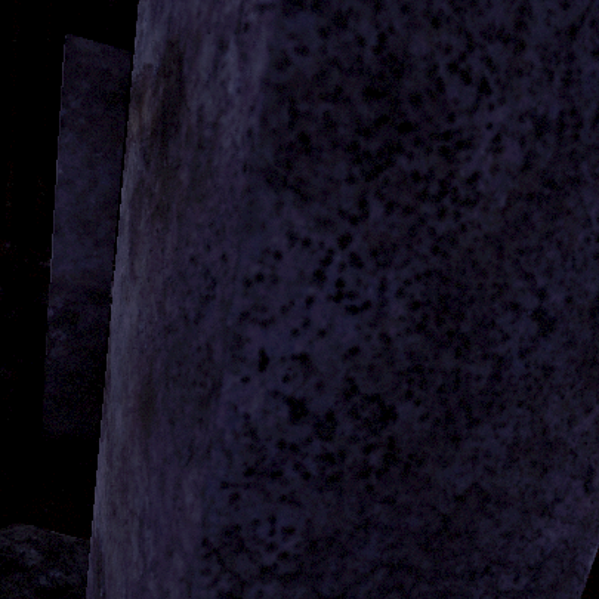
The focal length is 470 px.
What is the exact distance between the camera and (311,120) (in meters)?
0.35

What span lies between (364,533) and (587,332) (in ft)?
1.10

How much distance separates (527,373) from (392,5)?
38 centimetres

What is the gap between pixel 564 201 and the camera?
1.63 feet

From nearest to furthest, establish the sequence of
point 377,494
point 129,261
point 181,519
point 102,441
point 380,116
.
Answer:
1. point 380,116
2. point 181,519
3. point 377,494
4. point 129,261
5. point 102,441

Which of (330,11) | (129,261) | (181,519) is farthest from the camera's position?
(129,261)

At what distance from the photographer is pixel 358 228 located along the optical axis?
387mm

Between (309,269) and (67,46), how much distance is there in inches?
204

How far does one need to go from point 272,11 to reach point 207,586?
45cm

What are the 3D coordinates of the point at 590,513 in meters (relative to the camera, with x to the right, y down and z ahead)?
(0.39, 0.29, 0.66)

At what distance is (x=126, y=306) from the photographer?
2.42ft

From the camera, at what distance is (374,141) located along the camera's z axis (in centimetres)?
38

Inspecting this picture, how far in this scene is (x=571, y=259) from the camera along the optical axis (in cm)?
52

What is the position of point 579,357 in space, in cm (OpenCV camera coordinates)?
(31, 7, 57)

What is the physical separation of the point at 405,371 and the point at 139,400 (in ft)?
1.17

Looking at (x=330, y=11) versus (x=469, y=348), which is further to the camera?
(x=469, y=348)

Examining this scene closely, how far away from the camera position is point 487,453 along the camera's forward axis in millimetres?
530

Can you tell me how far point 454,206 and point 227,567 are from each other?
0.37 m

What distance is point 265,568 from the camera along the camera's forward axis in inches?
16.4

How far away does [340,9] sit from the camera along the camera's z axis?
0.34 m

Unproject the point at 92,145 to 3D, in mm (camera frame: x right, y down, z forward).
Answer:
(-2103, -1549, 4681)

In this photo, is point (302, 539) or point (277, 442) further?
point (302, 539)
